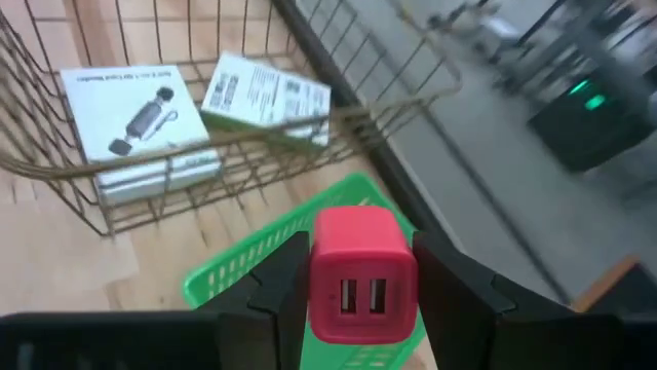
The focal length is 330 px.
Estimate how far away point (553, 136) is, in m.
2.31
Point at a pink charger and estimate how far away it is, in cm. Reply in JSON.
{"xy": [361, 272], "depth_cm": 9.1}
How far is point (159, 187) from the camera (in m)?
0.24
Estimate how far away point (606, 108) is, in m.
2.08
